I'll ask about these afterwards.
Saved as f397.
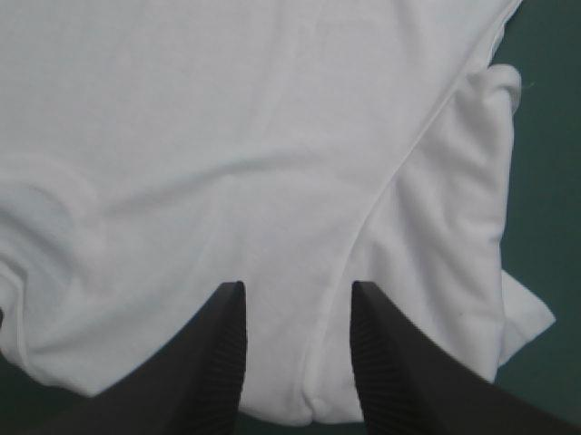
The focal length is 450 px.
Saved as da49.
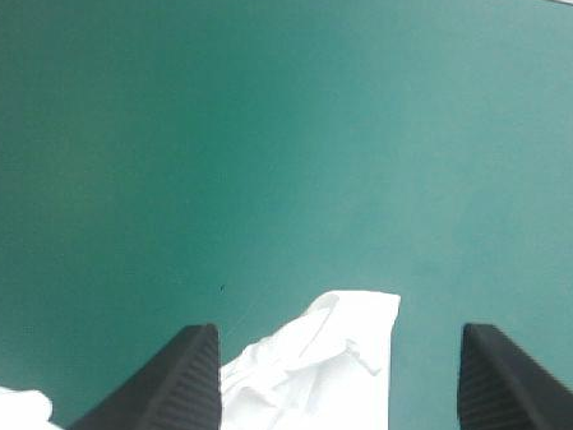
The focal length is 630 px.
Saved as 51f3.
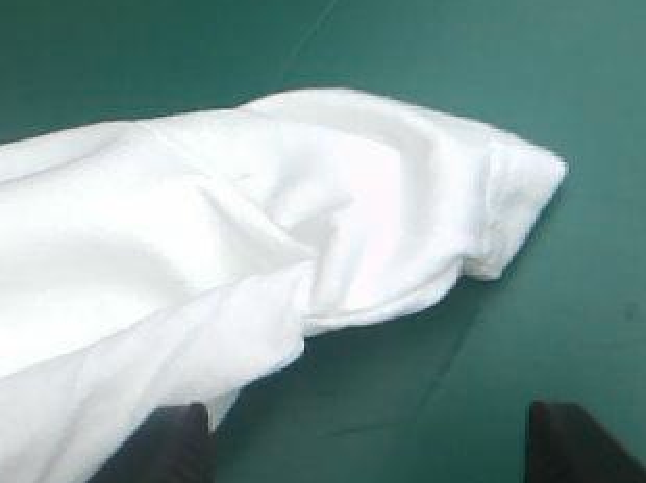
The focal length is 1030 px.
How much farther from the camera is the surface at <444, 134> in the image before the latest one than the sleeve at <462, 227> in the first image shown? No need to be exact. 16 centimetres
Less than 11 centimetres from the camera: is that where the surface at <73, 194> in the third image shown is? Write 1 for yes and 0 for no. 0
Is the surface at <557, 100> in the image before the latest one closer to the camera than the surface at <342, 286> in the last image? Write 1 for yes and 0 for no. 0
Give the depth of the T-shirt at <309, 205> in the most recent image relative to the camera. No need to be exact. 22 centimetres
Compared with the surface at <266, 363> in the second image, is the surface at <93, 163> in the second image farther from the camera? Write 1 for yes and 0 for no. 1
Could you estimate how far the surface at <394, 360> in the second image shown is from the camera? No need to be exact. 34 centimetres
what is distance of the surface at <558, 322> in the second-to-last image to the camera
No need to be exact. 34 centimetres
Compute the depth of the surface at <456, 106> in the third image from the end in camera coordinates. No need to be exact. 27 centimetres
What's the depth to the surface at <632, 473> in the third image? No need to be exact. 10 centimetres
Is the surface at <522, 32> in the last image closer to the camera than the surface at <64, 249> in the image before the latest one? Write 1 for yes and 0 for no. 1
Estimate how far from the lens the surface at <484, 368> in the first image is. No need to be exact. 24 centimetres
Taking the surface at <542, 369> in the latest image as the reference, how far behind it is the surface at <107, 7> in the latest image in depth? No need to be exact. 4 centimetres
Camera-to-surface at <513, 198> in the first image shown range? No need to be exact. 27 centimetres
